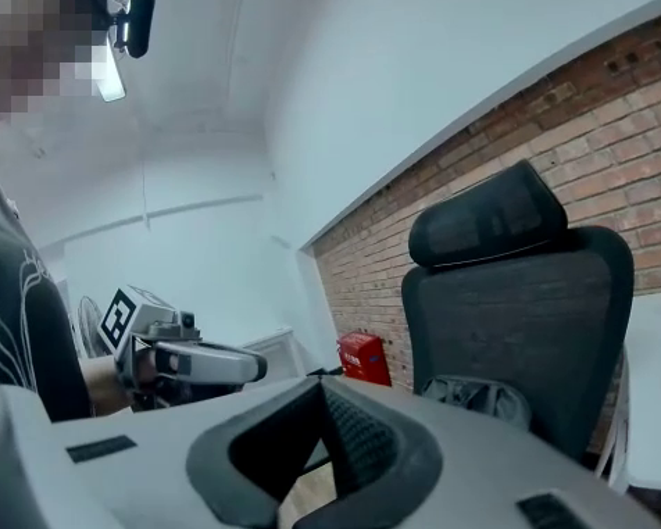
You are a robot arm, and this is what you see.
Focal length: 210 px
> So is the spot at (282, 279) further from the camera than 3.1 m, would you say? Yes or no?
no
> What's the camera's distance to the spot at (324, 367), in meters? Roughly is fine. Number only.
1.98
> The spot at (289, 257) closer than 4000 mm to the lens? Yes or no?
yes
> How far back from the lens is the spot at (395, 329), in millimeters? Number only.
1265
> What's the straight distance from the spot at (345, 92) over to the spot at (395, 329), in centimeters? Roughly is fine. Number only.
142
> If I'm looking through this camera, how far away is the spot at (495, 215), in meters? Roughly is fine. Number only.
0.33
